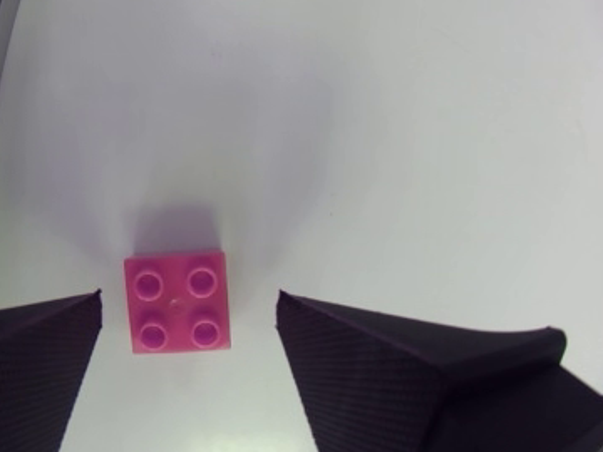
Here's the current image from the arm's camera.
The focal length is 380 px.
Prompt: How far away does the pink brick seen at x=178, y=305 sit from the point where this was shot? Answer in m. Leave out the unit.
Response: 0.110

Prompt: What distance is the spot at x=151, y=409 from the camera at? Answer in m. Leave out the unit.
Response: 0.127

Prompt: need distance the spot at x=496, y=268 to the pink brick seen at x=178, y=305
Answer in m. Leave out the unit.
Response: 0.147

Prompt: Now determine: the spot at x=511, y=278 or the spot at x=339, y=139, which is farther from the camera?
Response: spot at x=511, y=278

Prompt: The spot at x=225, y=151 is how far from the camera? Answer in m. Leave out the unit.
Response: 0.133

